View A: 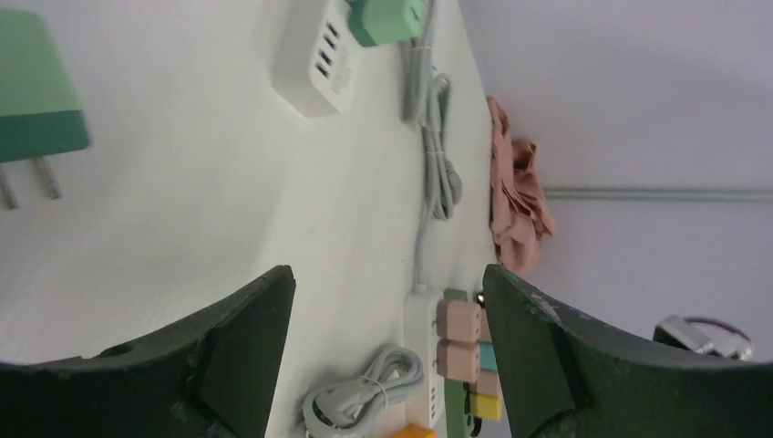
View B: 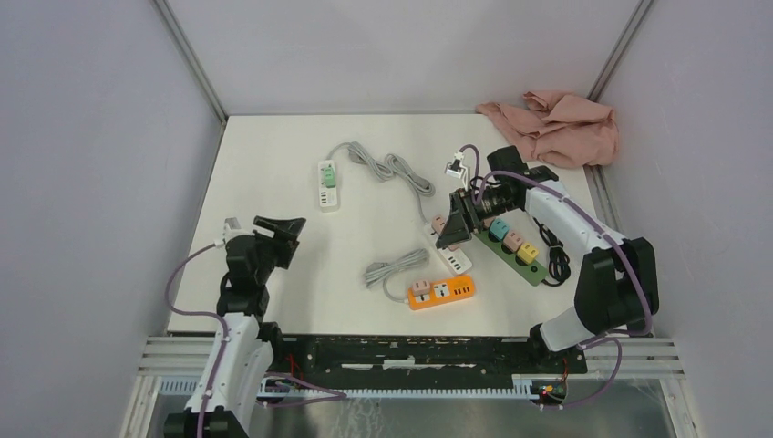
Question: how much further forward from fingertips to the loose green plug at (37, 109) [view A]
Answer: 1.1 inches

